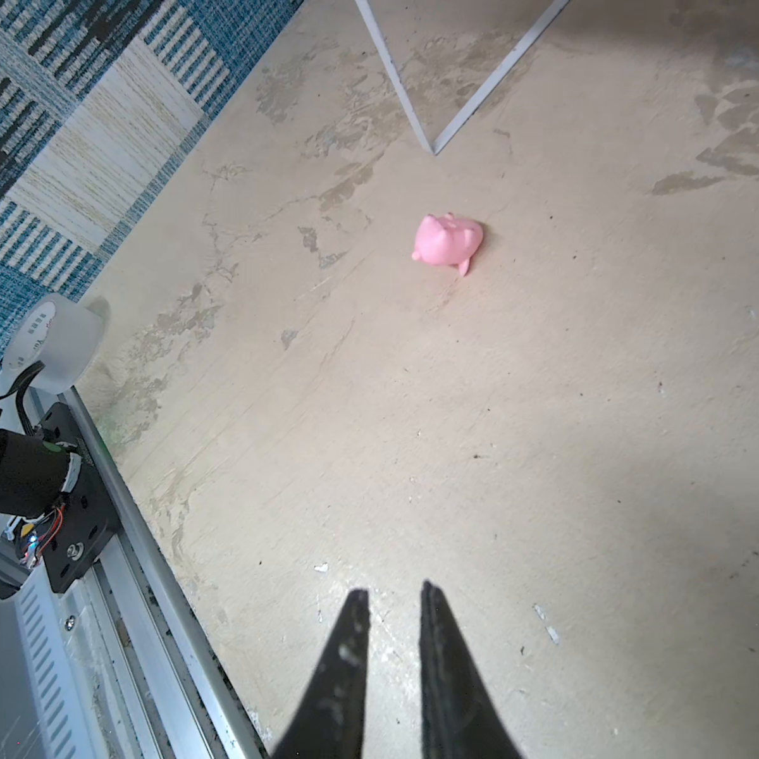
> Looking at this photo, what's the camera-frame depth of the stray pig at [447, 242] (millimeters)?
264 millimeters
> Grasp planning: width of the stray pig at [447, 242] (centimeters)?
4.1 centimeters
